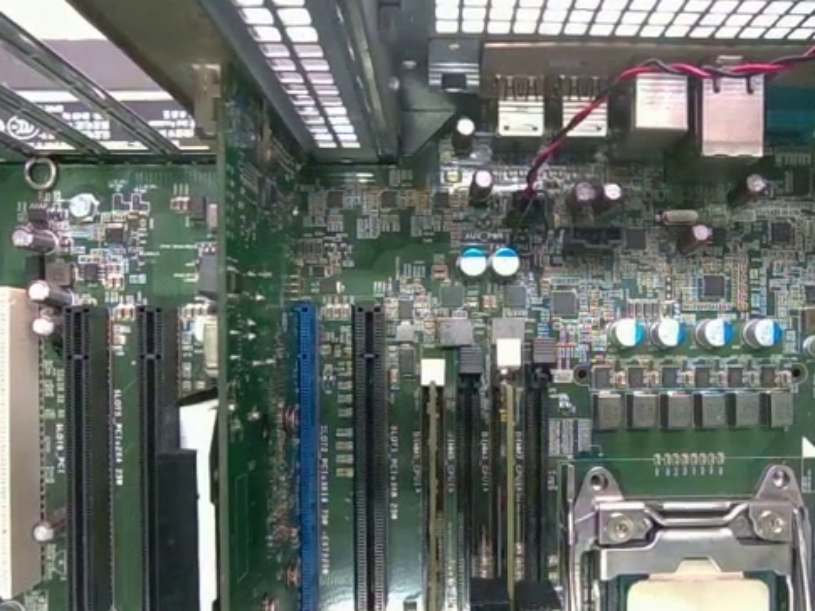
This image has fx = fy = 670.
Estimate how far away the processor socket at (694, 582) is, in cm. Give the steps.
Actual size ≈ 7.3 cm
Opposite edges: (568, 584), (812, 582)
Size in the image = √((812 − 568)² + (584 − 582)²) = 244 px
Depth = focal length × actual size / size in the image = 670 × 7.3 / 244 = 20.0 cm
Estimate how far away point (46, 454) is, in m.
0.19
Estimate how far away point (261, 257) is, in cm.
14.8
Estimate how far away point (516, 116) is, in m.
0.18
